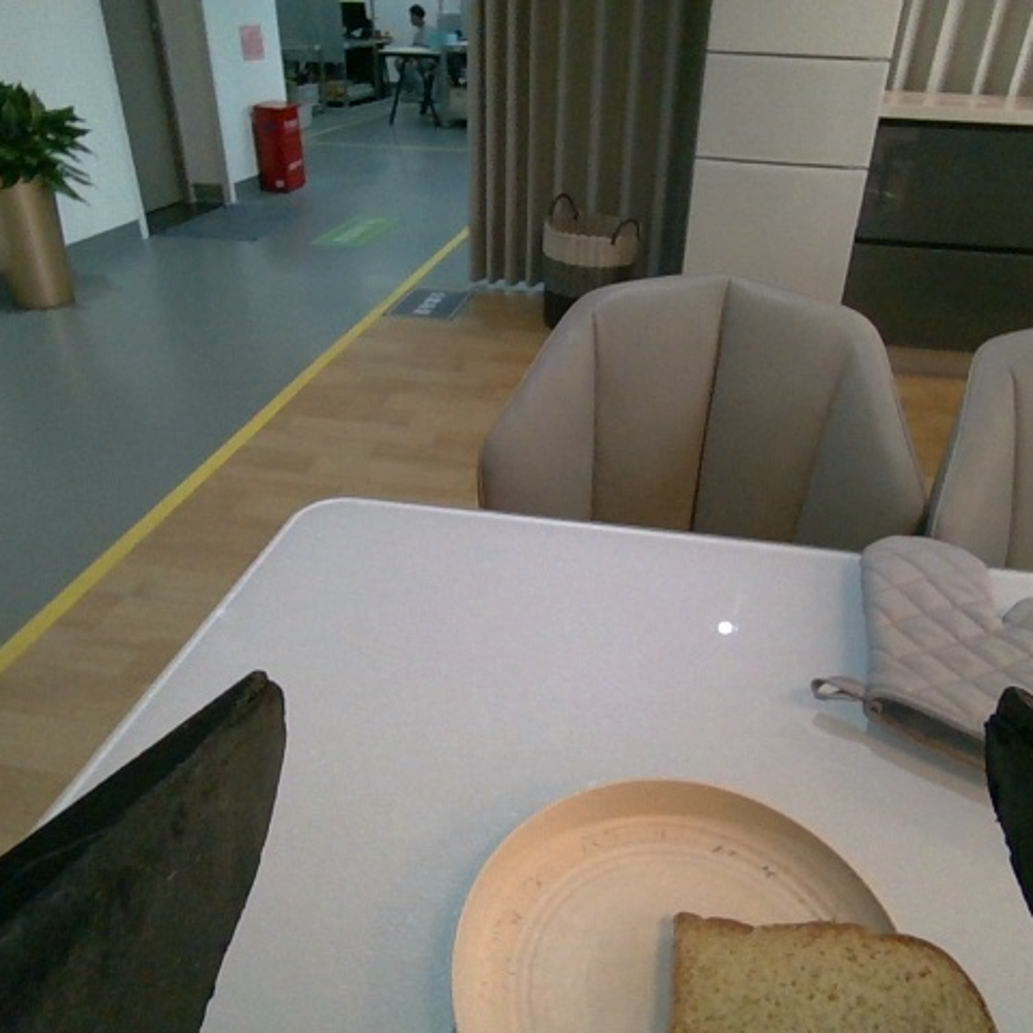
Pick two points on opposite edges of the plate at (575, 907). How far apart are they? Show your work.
Physical span: about 20.6 cm
Edge pixels: (452, 983), (805, 829)
Apparent span = sqrt((805 - 452)^2 + (983 - 829)^2) = 385 px
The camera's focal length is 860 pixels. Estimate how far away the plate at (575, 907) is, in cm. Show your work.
Depth = focal length * physical span / apparent span = 860 * 20.6 / 385 = 46.0 cm
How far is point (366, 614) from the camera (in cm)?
70.1
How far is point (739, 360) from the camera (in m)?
0.883
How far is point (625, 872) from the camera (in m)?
0.483
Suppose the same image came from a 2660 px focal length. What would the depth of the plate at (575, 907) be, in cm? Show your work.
Depth = focal length * physical span / apparent span = 2660 * 20.6 / 385 = 142.3 cm
